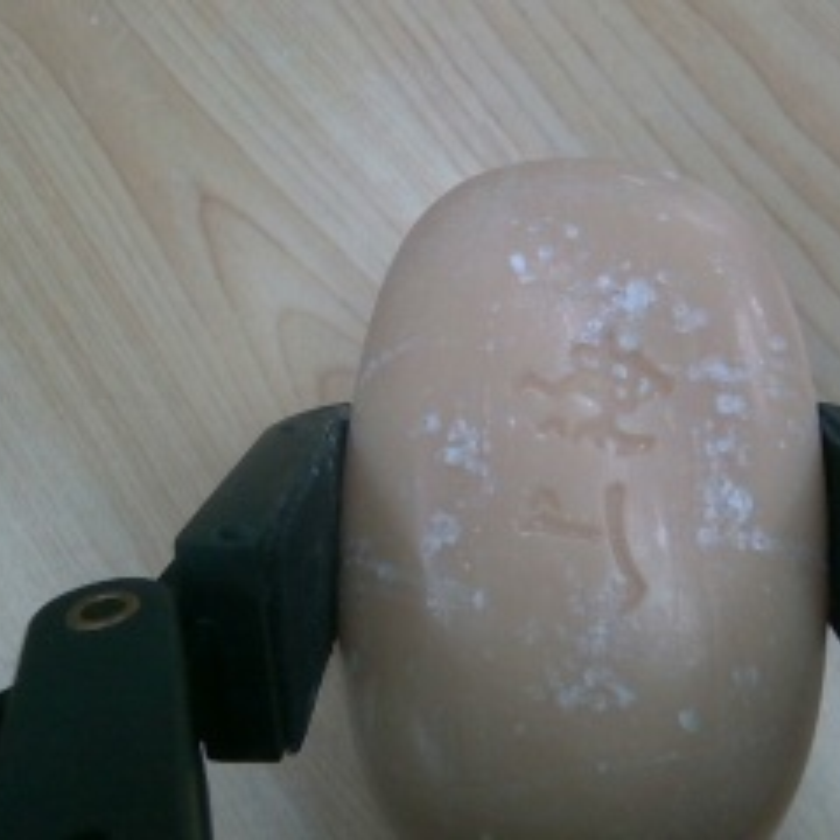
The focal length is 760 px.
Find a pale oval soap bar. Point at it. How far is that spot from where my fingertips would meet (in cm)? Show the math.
Where the fingertips would meet: at (576, 463), depth: about 11.2 cm
Pale oval soap bar: at (582, 586), depth: about 6.8 cm
Ahead = object depth - fingertip depth = 6.8 - 11.2 = -4.4 cm
Right of the fingertips: about -0.3 cm
Down from the fingertips: about 0.8 cm
Total distance = sqrt(ahead^2 + right^2 + down^2) = sqrt((-4.4)^2 + (-0.3)^2 + 0.8^2) = 4.5 cm
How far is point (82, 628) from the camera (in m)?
0.06
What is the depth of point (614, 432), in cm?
7.1
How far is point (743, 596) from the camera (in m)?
0.07
